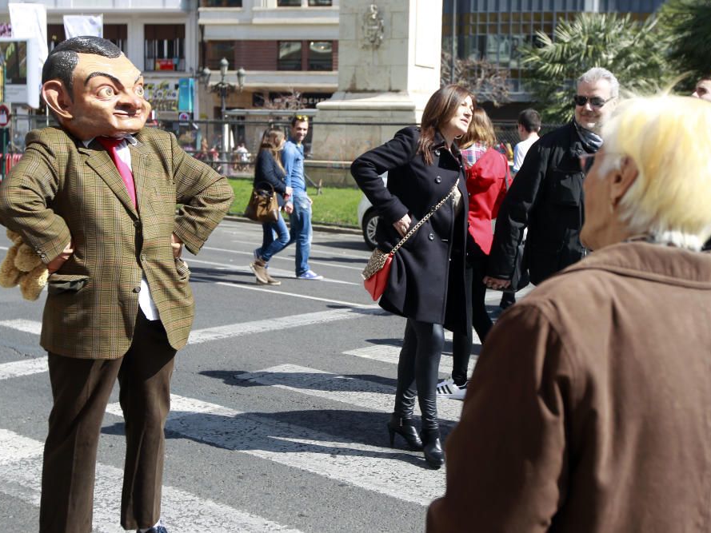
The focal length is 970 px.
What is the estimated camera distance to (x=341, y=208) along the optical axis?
19.5 metres

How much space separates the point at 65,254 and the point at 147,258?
0.28 m

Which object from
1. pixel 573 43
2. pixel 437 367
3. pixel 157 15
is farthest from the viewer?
pixel 157 15

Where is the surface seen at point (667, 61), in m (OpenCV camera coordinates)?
(5.55, -3.64, 17.27)

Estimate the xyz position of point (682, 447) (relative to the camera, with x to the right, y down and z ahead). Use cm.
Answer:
(54, 30, 160)

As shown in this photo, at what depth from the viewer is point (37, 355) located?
6.94 metres

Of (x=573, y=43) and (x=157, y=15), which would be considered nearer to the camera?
(x=573, y=43)

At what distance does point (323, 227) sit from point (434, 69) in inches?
296

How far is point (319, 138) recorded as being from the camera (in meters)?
23.7

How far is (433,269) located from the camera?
187 inches

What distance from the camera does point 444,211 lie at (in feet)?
15.7

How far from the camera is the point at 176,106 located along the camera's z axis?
5453cm

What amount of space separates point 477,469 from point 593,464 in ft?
0.60

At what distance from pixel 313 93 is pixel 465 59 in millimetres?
9150

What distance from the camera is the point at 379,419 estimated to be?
221 inches

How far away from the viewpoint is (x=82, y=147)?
3.39 metres

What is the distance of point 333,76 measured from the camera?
2112 inches

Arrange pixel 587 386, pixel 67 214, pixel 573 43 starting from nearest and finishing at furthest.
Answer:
pixel 587 386 < pixel 67 214 < pixel 573 43

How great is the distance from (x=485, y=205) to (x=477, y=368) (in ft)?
13.5

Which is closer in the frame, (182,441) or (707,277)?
(707,277)

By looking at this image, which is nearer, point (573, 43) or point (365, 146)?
point (365, 146)

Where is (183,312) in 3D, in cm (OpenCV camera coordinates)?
(-63, 17, 354)

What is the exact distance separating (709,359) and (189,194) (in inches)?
94.5
